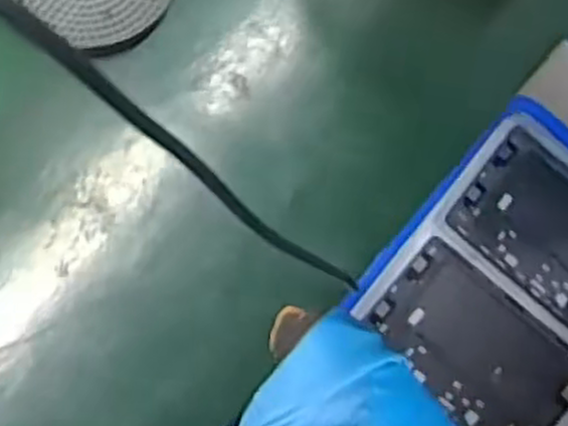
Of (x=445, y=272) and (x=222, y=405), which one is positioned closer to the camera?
(x=222, y=405)

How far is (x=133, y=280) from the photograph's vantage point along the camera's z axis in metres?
0.437

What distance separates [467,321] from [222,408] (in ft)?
2.022

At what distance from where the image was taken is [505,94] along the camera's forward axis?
0.483m

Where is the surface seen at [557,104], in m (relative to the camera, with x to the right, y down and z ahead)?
(0.398, -0.160, 1.186)

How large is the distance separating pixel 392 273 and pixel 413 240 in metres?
0.049

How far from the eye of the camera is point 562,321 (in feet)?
3.332

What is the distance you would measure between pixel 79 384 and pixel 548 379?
72.6 cm

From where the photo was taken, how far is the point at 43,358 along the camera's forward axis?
43.0 centimetres

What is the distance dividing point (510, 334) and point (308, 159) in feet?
2.073

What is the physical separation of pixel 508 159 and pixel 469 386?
0.290m

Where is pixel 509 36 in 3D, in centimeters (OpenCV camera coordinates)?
(13.4, -10.6, 48.0)

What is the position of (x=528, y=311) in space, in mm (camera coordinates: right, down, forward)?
(299, 121, 1010)

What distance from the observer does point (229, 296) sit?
445mm

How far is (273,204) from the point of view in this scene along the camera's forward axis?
454 mm

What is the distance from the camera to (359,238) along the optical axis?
47.2 centimetres

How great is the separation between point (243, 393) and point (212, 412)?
0.069ft

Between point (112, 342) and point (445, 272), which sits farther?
point (445, 272)

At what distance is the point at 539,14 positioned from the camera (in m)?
0.463

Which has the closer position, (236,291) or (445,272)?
(236,291)

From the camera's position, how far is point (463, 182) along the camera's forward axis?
999mm
